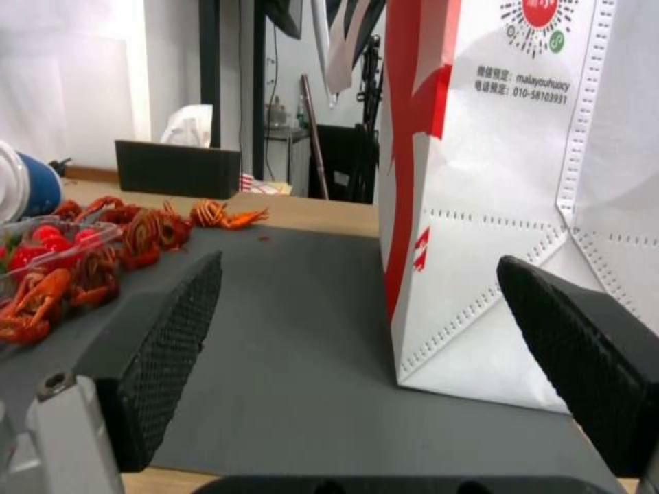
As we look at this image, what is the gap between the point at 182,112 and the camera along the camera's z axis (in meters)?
0.727

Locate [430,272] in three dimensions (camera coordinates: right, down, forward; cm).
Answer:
(6.3, 1.2, 21.3)

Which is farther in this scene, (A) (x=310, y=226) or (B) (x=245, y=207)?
(B) (x=245, y=207)

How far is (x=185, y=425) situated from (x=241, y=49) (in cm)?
112.8

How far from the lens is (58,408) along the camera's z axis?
0.204 feet

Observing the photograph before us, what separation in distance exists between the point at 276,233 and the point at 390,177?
0.893 ft

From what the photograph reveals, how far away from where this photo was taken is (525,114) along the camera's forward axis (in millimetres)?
195

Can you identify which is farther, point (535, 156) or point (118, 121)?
point (118, 121)

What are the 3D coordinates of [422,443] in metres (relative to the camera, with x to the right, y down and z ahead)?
(0.053, 0.086, 0.195)

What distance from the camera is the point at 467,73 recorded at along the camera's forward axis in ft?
0.624

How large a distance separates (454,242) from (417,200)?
0.098 feet

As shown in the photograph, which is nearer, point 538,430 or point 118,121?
point 538,430

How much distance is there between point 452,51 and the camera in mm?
188

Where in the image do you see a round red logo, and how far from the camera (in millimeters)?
(539, 21), 185 millimeters

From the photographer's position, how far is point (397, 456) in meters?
0.187

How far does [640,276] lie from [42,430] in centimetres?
28.4

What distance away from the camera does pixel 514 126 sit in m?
0.196

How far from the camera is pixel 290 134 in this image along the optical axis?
1924 mm
